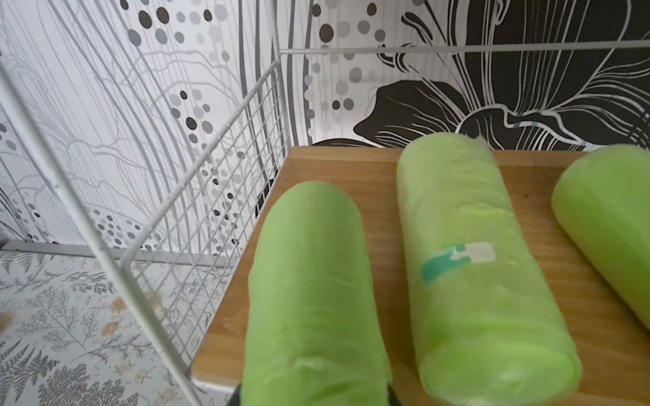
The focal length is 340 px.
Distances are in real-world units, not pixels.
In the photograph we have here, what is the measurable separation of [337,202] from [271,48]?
0.279m

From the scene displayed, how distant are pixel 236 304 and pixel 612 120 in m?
0.409

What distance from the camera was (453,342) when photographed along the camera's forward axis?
11.7 centimetres

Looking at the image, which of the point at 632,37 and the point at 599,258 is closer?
the point at 599,258

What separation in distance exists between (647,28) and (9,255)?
905 mm

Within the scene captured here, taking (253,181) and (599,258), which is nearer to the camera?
(599,258)

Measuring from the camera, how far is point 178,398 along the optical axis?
38.8 centimetres

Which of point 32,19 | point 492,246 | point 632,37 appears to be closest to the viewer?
point 492,246

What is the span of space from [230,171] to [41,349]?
336 millimetres

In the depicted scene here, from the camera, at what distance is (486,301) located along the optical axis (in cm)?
12.0

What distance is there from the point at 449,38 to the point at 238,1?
21.0cm

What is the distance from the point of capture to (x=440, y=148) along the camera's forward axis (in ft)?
0.627

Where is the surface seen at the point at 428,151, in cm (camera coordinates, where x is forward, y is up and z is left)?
(19.3, 2.7, -5.8)

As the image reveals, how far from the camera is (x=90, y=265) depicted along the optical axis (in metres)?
0.546

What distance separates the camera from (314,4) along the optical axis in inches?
12.96

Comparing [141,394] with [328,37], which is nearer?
[328,37]

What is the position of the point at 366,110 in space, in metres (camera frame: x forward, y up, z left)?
(0.388, 0.098, -0.046)

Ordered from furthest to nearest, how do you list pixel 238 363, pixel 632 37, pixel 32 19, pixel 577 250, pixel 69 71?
1. pixel 69 71
2. pixel 32 19
3. pixel 632 37
4. pixel 577 250
5. pixel 238 363

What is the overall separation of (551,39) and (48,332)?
26.94 inches

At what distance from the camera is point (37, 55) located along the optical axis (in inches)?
15.53

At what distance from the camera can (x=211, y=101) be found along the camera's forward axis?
1.334 ft

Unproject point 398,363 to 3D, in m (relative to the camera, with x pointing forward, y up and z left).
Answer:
(0.153, -0.067, -0.033)

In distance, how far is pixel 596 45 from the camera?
0.322 meters
